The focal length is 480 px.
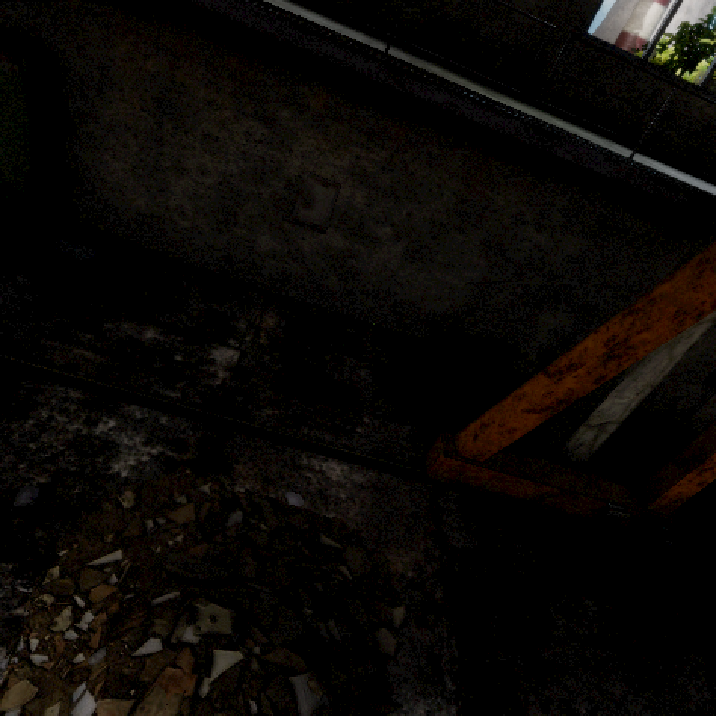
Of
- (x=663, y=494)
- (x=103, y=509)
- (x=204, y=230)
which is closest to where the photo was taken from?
(x=103, y=509)

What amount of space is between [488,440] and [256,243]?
4916 millimetres

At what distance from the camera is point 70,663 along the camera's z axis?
11.2ft

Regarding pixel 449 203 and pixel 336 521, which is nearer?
pixel 336 521

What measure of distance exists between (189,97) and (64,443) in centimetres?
491

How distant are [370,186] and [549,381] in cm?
420

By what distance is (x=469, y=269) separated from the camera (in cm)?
810

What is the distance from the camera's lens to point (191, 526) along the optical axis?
4.52 meters

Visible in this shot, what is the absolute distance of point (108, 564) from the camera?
160 inches

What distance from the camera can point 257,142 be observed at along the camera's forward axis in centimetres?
705

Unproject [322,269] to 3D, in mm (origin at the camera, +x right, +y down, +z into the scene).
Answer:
(-607, -1502, 8173)

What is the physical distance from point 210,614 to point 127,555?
3.33 ft

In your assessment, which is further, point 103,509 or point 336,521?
point 336,521

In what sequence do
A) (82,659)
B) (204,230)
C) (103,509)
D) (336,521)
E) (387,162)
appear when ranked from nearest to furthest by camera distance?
(82,659), (103,509), (336,521), (387,162), (204,230)

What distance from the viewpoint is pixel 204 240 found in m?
7.94

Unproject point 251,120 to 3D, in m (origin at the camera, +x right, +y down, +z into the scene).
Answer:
(-1.52, -3.40, 6.87)

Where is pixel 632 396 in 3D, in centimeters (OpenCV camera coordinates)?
(325, 45, 575)

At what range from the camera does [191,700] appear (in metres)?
3.02

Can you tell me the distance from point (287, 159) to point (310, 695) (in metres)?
6.56

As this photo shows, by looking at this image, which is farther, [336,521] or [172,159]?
[172,159]

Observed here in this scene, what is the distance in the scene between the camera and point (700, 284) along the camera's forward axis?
3.71 meters

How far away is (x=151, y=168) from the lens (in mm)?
7299

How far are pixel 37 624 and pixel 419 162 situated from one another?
6858 mm
